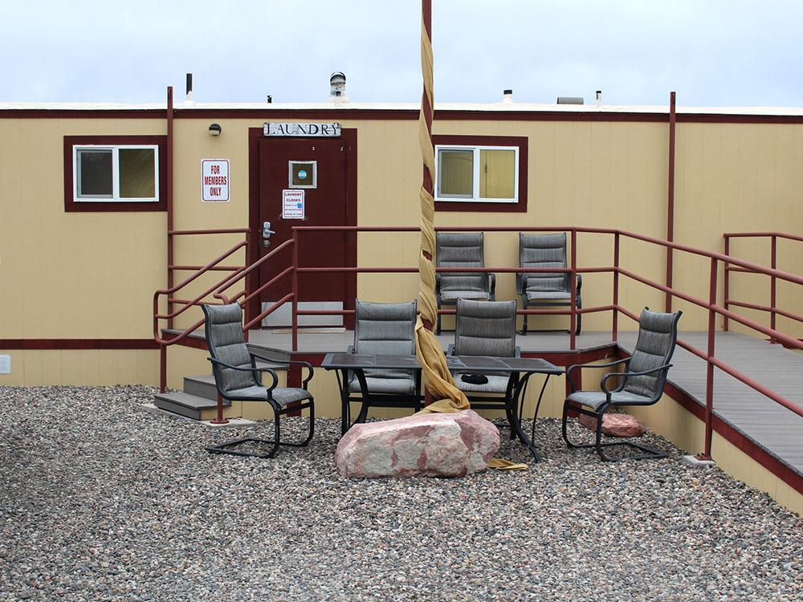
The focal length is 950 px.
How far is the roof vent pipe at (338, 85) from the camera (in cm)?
953.9
